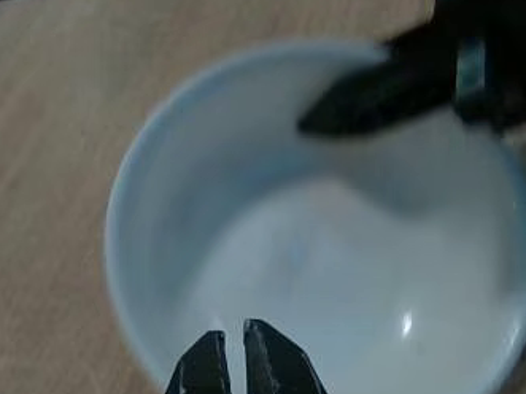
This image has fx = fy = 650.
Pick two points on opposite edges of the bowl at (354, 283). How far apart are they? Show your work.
Real span ~ 14.7 cm
Endpoints: (145, 126), (497, 391)
Span in pixels = sqrt((497 - 145)**2 + (391 - 126)**2) = 441 px
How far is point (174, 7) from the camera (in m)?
0.48
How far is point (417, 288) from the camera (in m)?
0.23
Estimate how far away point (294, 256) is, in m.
0.25
